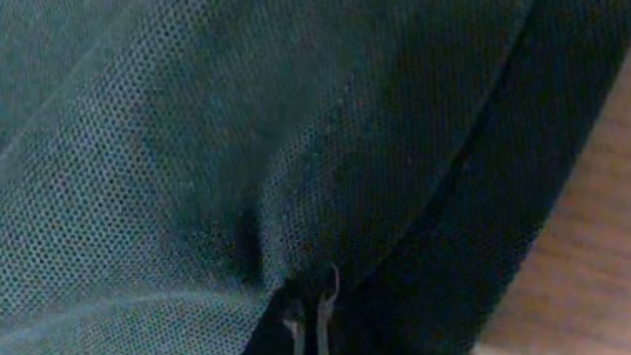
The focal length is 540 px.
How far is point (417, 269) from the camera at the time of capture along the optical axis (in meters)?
0.091

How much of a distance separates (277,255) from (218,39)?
3.8 cm

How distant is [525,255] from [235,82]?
0.054m

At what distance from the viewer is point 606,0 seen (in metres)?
0.074

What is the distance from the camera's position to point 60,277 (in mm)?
98

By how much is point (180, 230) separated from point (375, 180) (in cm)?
3.5

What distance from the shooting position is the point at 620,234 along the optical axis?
84mm

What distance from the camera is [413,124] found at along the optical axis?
3.36 inches

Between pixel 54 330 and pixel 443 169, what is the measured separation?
0.081 metres

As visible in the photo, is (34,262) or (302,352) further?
(34,262)

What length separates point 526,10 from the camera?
0.078 m

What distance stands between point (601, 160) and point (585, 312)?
25 millimetres

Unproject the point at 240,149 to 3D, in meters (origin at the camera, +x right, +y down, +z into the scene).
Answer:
(-0.013, -0.005, 0.094)

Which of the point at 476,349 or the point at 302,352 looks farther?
the point at 476,349

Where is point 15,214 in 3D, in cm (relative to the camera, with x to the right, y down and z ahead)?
(-5.3, 0.6, 9.5)

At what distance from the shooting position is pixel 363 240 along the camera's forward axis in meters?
0.091

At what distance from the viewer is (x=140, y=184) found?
0.093m

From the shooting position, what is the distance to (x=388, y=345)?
0.309 ft

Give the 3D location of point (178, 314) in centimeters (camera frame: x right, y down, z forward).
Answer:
(-2.5, 2.5, 10.2)

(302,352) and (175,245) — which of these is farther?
(175,245)
